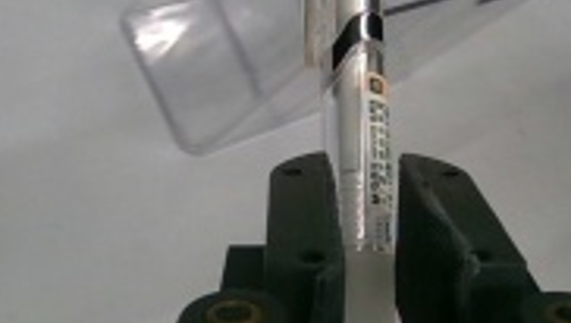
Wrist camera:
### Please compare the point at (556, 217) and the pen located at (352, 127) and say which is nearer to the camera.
The pen located at (352, 127) is nearer.

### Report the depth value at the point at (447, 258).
Estimated at 8.5 centimeters.

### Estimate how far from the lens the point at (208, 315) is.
Roughly 7.3 centimeters from the viewpoint.

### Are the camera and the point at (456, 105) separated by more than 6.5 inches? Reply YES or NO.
YES.

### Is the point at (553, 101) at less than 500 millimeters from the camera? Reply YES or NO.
YES.

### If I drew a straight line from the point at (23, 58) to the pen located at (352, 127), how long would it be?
They're about 15.7 centimeters apart.

